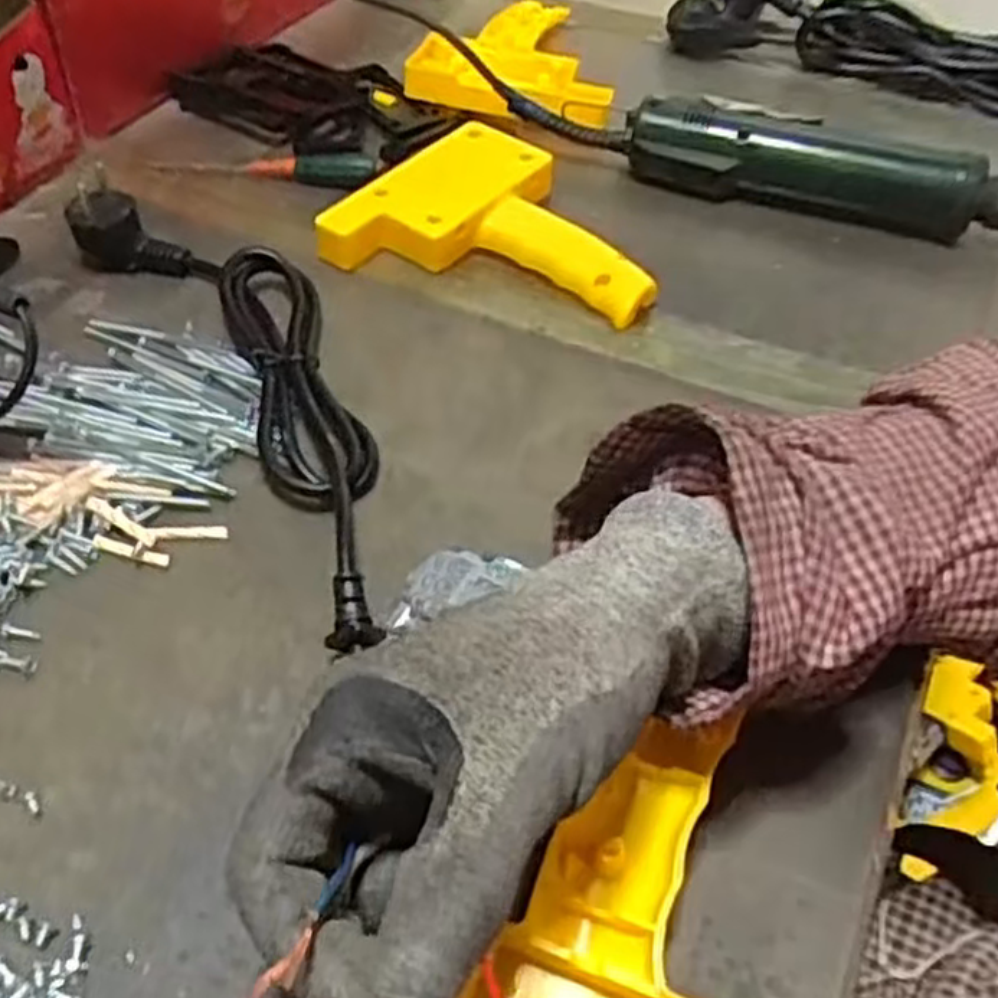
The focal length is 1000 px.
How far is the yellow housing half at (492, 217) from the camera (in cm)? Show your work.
Edges: (315, 217), (656, 288)
Actual size ≈ 18.0 cm
Apparent size = √((656 - 315)² + (288 - 217)²) = 348 px
Depth = focal length · actual size / apparent size = 1000 · 18.0 / 348 = 51.7 cm
